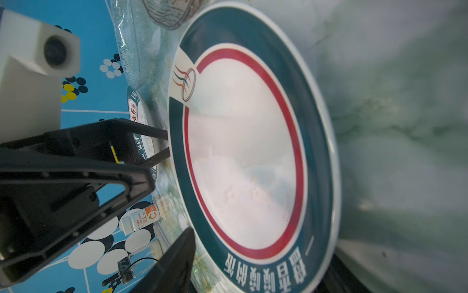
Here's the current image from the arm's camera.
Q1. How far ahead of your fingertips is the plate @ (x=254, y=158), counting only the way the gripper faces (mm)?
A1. 33

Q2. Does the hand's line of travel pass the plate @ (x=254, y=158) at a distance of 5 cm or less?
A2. yes

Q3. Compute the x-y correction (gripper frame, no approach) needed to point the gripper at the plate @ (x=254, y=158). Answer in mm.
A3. 7 to the right, 30 up

